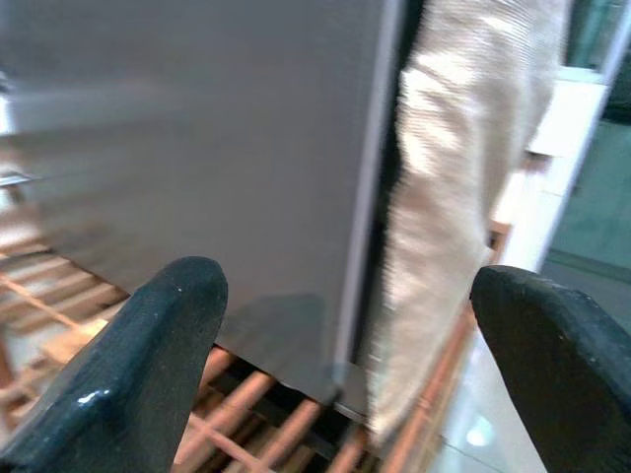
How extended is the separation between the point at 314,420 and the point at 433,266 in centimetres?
16.4

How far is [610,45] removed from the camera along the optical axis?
0.963 m

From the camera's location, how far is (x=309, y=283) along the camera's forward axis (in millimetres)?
254

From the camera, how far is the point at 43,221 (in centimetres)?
45.6

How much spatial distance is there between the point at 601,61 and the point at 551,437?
1.209 metres

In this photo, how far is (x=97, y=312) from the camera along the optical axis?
391 mm

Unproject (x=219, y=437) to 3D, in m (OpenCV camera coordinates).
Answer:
(-0.070, 0.140, 0.281)

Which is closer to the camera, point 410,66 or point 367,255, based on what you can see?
point 410,66

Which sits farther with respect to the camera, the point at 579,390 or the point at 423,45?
the point at 423,45

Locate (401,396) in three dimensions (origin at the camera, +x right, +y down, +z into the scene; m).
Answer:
(0.054, 0.104, 0.262)

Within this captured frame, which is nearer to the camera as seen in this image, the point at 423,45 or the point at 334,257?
the point at 423,45

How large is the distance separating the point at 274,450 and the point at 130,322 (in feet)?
0.821

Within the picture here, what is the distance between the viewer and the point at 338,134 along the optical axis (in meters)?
0.204

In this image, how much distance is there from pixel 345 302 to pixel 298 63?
13.5 cm

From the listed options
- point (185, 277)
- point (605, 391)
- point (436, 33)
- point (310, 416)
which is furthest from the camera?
point (310, 416)

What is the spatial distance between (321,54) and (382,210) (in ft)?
0.270

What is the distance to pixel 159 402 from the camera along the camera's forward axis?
6.5 centimetres

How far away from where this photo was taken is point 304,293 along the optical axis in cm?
25.9

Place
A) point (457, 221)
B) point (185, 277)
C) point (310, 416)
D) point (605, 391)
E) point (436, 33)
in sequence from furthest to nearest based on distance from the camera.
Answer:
point (310, 416) > point (457, 221) > point (436, 33) > point (185, 277) > point (605, 391)

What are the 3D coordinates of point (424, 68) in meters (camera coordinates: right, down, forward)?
(0.046, -0.073, 0.174)

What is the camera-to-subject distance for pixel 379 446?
0.277 m

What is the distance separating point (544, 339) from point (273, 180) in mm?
187

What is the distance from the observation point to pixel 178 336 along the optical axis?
0.071 meters
